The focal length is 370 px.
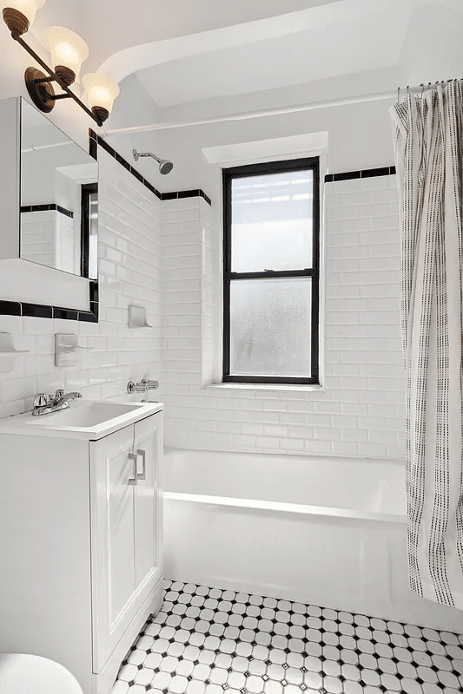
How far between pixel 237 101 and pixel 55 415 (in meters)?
2.43

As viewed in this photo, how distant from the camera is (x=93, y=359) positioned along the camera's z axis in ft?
6.13

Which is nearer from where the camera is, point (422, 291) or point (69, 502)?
point (69, 502)

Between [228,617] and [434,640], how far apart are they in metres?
0.82

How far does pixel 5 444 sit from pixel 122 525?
0.47 meters

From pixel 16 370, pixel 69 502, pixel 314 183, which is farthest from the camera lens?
pixel 314 183

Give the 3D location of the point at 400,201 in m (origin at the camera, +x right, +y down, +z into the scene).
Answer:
(0.67, -0.58, 1.48)

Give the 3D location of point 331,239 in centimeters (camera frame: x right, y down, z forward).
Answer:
(66, -71, 246)

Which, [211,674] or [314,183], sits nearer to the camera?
[211,674]

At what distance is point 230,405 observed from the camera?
105 inches

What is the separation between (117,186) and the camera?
2086 millimetres

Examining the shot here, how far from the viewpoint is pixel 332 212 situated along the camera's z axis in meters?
2.45

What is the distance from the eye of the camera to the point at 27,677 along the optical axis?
103cm

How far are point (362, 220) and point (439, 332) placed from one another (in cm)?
128

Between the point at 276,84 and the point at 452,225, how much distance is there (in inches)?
72.0

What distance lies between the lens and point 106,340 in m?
1.98

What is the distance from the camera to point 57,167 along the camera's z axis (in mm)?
1539

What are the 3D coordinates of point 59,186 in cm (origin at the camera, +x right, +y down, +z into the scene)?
(-72, -67, 156)

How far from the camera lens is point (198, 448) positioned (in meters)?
2.71

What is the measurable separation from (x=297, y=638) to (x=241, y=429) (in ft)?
4.28

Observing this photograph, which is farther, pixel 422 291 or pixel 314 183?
pixel 314 183

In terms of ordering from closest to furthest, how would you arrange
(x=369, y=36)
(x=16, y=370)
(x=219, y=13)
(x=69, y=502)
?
(x=69, y=502)
(x=16, y=370)
(x=219, y=13)
(x=369, y=36)

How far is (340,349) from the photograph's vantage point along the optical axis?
2471 millimetres
